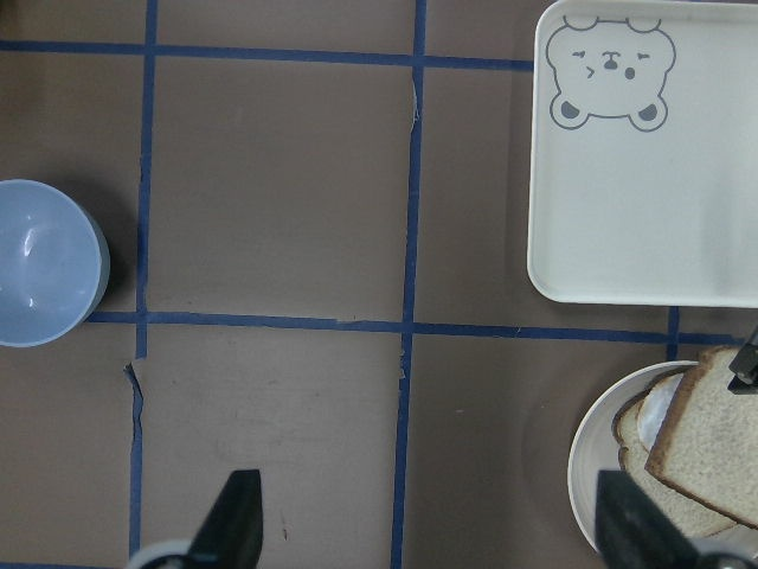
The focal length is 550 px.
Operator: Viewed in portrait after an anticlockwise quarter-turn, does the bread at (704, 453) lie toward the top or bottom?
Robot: Top
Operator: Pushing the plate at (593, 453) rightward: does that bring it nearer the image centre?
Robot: No
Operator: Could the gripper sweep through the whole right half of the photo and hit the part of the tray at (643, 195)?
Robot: Yes
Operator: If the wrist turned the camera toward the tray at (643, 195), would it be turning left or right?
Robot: Right
